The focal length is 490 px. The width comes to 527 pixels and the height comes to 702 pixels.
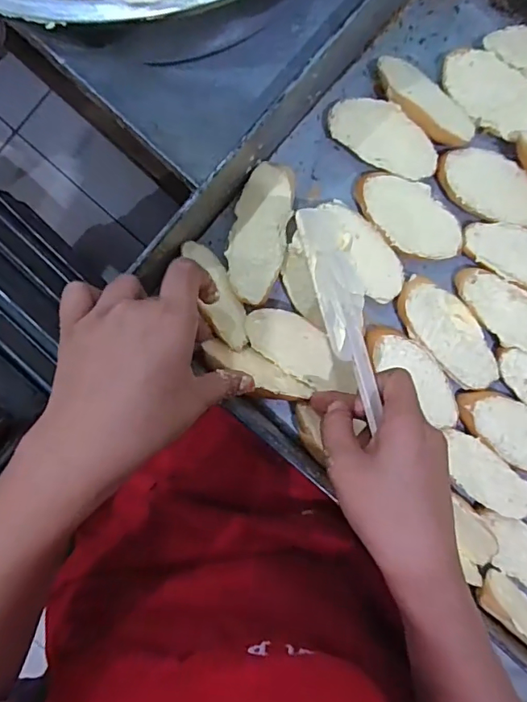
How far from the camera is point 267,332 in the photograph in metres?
0.363

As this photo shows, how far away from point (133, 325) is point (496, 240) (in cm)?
27.6

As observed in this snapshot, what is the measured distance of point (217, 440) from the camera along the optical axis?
431 millimetres

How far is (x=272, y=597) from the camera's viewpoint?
1.189 ft

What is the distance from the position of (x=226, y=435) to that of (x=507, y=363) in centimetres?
23.8

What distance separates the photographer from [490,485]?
37.5cm

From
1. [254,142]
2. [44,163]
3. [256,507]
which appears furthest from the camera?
[44,163]

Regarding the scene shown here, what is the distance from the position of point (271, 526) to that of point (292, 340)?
0.147 m

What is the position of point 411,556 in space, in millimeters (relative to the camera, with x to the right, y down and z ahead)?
(79, 110, 260)

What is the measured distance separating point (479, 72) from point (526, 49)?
34 millimetres

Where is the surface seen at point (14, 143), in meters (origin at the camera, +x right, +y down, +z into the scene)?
(-0.514, -0.429, 1.005)

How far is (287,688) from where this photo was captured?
0.768 feet

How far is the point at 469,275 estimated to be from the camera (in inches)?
14.59

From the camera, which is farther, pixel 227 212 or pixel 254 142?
pixel 227 212

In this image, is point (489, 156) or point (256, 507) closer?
point (489, 156)

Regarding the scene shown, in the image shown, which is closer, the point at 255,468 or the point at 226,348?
the point at 226,348

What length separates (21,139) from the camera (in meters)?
1.002

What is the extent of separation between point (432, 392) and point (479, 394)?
0.125ft

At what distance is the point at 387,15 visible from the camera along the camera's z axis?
0.360 m

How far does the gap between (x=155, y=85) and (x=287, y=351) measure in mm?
235

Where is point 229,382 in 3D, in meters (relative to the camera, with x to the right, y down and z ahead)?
(-0.022, 0.020, 0.306)

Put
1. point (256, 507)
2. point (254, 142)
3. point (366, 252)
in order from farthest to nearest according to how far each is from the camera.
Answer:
point (256, 507), point (366, 252), point (254, 142)

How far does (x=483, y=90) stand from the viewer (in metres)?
0.364
